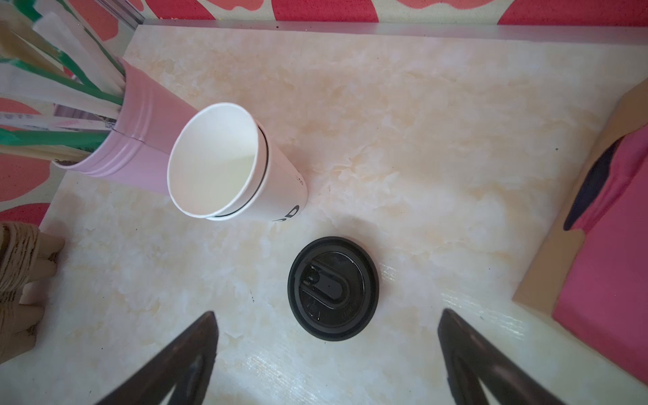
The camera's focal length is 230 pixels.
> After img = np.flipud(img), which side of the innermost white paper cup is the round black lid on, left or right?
right
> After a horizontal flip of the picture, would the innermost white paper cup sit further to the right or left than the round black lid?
right
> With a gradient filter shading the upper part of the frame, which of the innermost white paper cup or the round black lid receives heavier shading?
the innermost white paper cup
